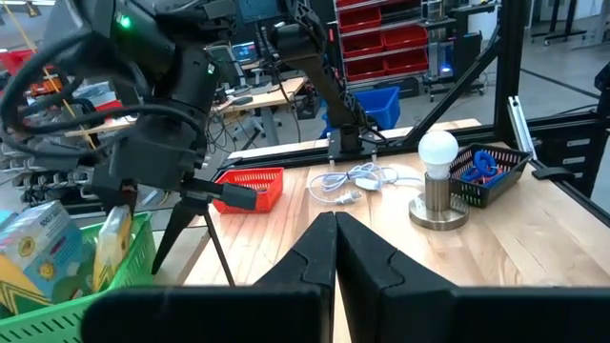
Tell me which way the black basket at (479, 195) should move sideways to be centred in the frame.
left

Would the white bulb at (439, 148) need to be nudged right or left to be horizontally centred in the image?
left

